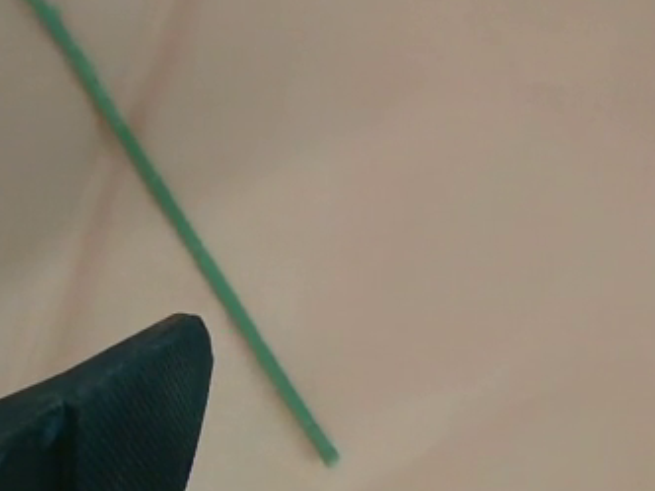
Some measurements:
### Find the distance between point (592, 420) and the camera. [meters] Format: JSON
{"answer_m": 0.337}

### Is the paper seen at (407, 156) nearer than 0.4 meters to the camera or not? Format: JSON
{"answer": true}

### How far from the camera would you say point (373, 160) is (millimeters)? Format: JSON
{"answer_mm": 313}

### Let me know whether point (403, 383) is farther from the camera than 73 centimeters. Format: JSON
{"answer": false}

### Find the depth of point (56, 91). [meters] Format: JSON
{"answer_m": 0.274}

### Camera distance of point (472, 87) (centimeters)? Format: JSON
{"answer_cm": 33.4}

